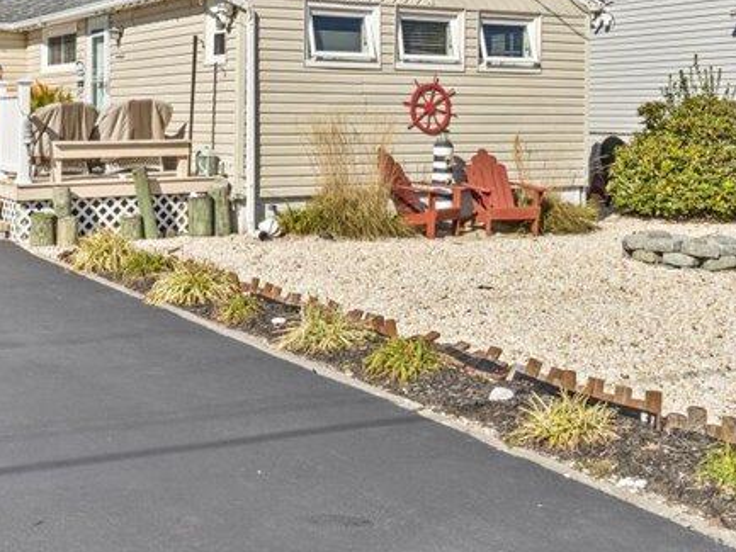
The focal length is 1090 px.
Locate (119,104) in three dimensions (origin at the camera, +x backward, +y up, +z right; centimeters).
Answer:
(-1538, 249, -361)

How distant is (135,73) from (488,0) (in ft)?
17.3

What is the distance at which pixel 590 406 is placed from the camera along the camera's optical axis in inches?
235

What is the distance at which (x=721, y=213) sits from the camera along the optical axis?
16.0 meters

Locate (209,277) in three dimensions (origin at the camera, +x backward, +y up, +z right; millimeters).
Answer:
(-9248, 1, -1355)

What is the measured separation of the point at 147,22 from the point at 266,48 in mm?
2980

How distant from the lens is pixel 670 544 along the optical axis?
179 inches

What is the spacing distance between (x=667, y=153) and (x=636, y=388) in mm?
9975

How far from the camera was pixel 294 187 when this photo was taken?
1378 cm

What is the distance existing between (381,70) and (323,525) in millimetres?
10412

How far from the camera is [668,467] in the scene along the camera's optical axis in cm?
540

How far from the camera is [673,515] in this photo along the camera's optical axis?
4875 mm

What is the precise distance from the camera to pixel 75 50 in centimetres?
1936

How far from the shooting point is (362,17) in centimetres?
1409

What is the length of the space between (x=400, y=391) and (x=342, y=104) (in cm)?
791

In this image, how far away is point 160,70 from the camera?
49.2 ft

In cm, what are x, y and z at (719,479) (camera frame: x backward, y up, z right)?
(-518, -86, 152)

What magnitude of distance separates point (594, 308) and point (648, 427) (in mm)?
3492
